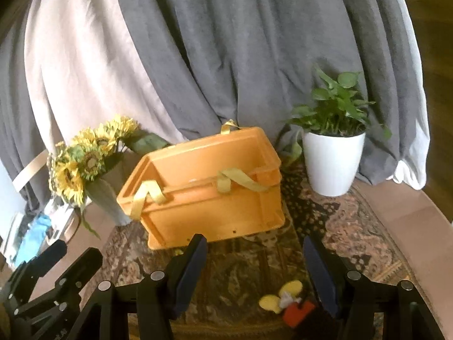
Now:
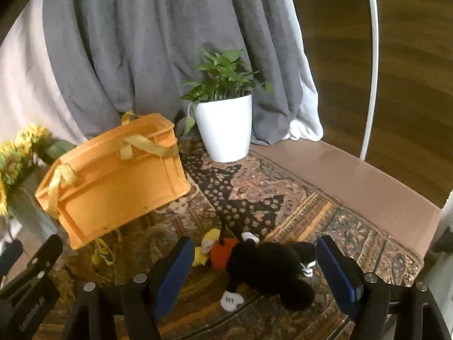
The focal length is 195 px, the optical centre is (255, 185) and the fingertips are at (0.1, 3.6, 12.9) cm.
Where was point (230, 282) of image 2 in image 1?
[293, 337]
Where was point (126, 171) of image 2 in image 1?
[221, 200]
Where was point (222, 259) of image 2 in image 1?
[294, 319]
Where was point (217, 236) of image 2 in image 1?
[298, 291]
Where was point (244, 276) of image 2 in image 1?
[307, 337]
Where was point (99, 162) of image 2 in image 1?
[192, 189]
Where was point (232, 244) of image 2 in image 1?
[308, 310]
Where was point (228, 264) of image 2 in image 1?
[298, 325]
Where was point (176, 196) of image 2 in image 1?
[268, 227]
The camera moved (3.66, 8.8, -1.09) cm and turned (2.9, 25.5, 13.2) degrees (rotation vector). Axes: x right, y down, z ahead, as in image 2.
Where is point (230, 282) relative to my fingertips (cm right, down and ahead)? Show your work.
In image 1: (293, 337)
Lens distortion: too large to triangulate
Depth by eye ≈ 20.2 cm
Right of the camera ≈ -2.8 cm
Down from the camera ≈ 11.1 cm
From the fingertips = (right, down, depth) - fingertips = (-2.8, 11.1, 20.2) - (0.1, 3.6, 12.9) = (-2.9, 7.5, 7.3) cm
Between the fingers? no
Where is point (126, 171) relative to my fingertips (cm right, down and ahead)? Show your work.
In image 1: (221, 200)
Lens distortion: significant, but it mostly cancels in the depth
Corrected for the turn = (221, 200) rotated by (-2.9, -25.5, -13.2) degrees = (124, 235)
Shift in y = 235 - 171 = 64 px
Pixels from centre = 235 - 185 = 50 px
Depth = (focal length * move down - pixels from centre * move ahead) / shift = (195 * 8.8 - 50 * (-1.09)) / 64 = (1716 - (-54.5)) / 64 = 1770.5 / 64 = 27.7 cm
Right of the camera ≈ -21.7 cm
Down from the camera ≈ -2.4 cm
From the fingertips = (right, down, depth) - fingertips = (-21.7, -2.4, 27.7) - (0.1, 3.6, 12.9) = (-21.8, -6.0, 14.8) cm
Between the fingers? no
